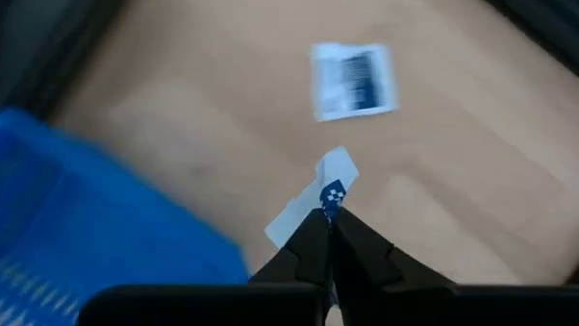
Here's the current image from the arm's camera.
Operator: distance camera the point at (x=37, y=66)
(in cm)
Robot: 19.6
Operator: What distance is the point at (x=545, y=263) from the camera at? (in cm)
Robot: 22.1
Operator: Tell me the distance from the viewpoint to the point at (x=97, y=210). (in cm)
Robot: 20.6
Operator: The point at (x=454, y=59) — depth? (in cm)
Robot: 20.7
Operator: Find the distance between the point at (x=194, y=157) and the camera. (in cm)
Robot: 20.7
